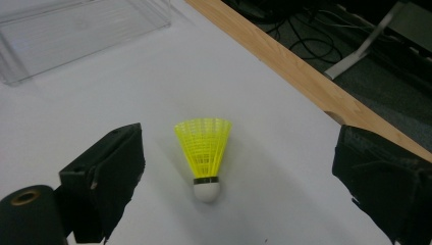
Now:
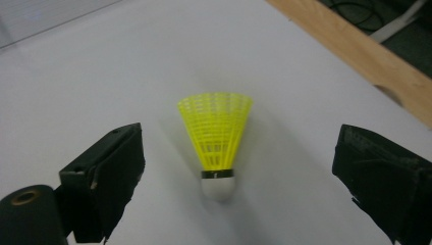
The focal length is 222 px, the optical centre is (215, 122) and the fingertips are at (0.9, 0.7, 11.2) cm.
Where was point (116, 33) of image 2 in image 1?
[117, 69]
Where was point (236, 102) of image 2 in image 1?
[220, 125]
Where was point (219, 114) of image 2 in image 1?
[207, 134]
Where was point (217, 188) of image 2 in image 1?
[207, 191]
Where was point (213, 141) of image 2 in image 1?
[203, 154]
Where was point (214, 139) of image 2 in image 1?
[204, 153]
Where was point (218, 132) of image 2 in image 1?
[207, 147]
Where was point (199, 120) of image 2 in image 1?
[192, 139]
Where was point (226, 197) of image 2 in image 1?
[214, 198]
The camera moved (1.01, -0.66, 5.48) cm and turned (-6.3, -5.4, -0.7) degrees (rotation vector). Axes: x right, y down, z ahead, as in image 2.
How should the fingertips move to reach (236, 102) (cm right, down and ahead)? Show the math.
Same point in image 1: (220, 125)
Lens distortion: small
With the camera's turn undone = (220, 125) rotated by (6.3, 5.4, 0.7) degrees = (241, 101)
Parallax in x = 241 − 236 = 5 px, too small to triangulate
Estimated depth ≈ 16.6 cm
Right of the camera = (x − centre x) × depth ÷ focal length = (236 − 215) × 16.6 ÷ 222 = 1.6 cm
Down from the camera = (y − centre y) × depth ÷ focal length = (102 − 122) × 16.6 ÷ 222 = -1.5 cm
Offset = (right, down, depth) − fingertips = (1.6, -1.5, 16.6) − (0.9, 0.7, 11.2) = (0.7, -2.2, 5.4) cm
Would the fingertips close on that exact spot? no
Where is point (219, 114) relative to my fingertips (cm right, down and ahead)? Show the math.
Same point in image 1: (207, 134)
Lens distortion: small
With the camera's turn undone = (207, 134) rotated by (6.3, 5.4, 0.7) degrees = (228, 110)
Parallax in x = 228 − 219 = 9 px, too small to triangulate
Estimated depth ≈ 16.6 cm
Right of the camera = (x − centre x) × depth ÷ focal length = (219 − 215) × 16.6 ÷ 222 = 0.3 cm
Down from the camera = (y − centre y) × depth ÷ focal length = (114 − 122) × 16.6 ÷ 222 = -0.6 cm
Offset = (right, down, depth) − fingertips = (0.3, -0.6, 16.6) − (0.9, 0.7, 11.2) = (-0.6, -1.3, 5.4) cm
Would the fingertips close on that exact spot? no
